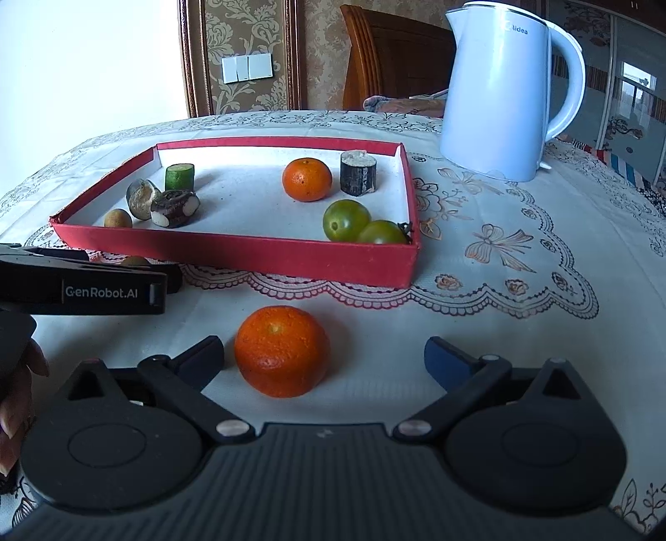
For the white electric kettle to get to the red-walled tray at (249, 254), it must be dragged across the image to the left.
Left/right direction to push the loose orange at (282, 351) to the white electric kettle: right.
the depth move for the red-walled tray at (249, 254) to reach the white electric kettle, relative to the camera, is farther
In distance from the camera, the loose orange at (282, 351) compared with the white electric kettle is closer.
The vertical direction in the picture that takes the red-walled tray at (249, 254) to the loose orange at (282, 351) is down.
